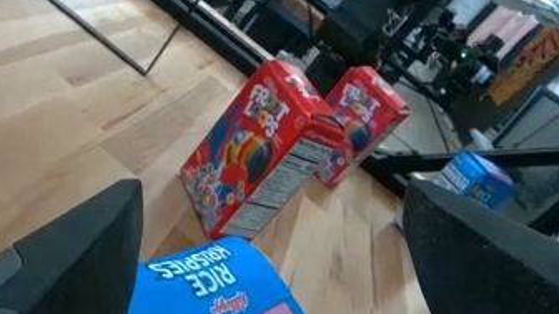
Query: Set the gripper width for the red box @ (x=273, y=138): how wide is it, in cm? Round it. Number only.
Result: 8
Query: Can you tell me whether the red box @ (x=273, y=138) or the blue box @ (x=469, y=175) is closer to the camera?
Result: red box
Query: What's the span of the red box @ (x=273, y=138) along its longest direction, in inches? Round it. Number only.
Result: 5
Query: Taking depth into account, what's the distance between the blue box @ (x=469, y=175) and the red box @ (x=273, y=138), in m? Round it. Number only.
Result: 0.34
